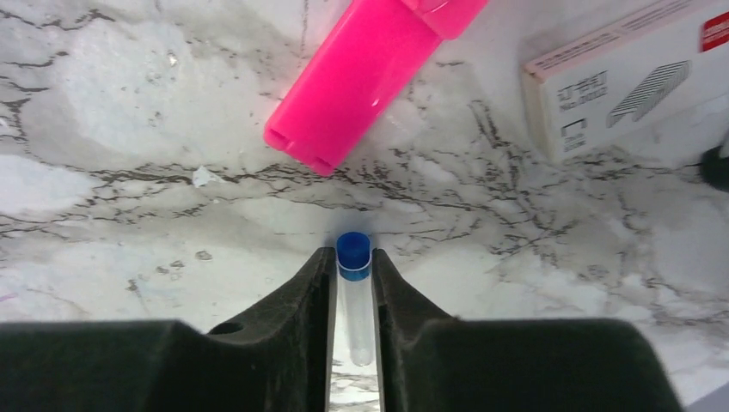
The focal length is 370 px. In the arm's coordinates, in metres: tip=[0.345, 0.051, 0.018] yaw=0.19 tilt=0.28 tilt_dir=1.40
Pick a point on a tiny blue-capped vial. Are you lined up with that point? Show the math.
Tiny blue-capped vial: pixel (352, 242)
Where the gripper would land: (353, 255)
Gap right in the picture ≈ 0.000 m
Gap up in the picture ≈ 0.006 m
Picture right, in the arm's axes = (cos(yaw), sin(yaw)) = (cos(0.19), sin(0.19)) = (0.982, 0.189)
Picture up, in the arm's axes = (-sin(yaw), cos(yaw)) = (-0.189, 0.982)
Move = gap right · picture right + gap up · picture up = 0.000 · (0.982, 0.189) + 0.006 · (-0.189, 0.982) = (-0.001, 0.006) m
New position = tip + move = (0.345, 0.051) + (-0.001, 0.006) = (0.344, 0.057) m
Length of the move = √((-0.001)² + 0.006²) = 0.006 m
Lined up (within 0.02 m)? 0.006 < 0.02, so yes
